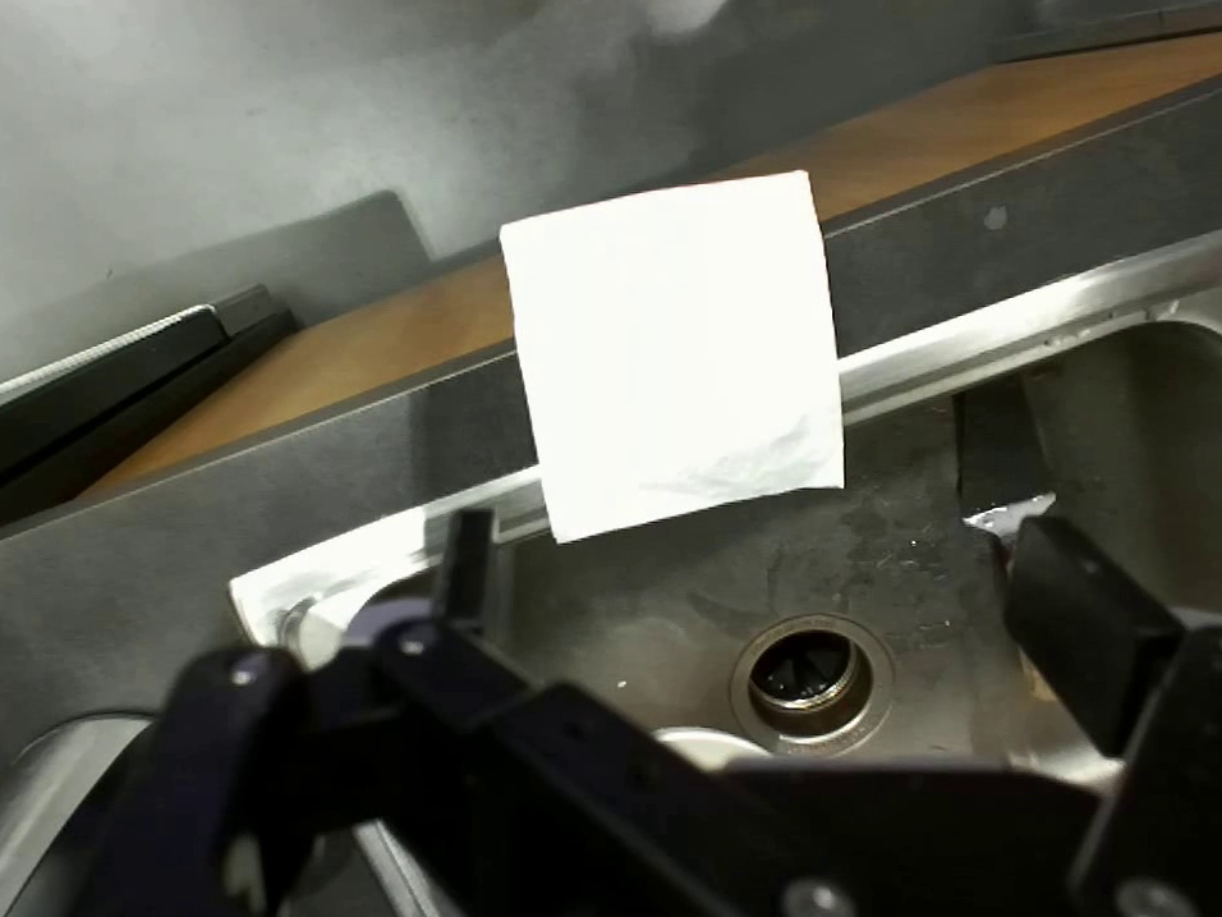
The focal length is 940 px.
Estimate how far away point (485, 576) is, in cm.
13.3
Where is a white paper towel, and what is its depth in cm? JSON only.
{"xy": [674, 356], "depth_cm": 43.1}
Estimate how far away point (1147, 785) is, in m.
0.085
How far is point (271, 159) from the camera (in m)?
1.185
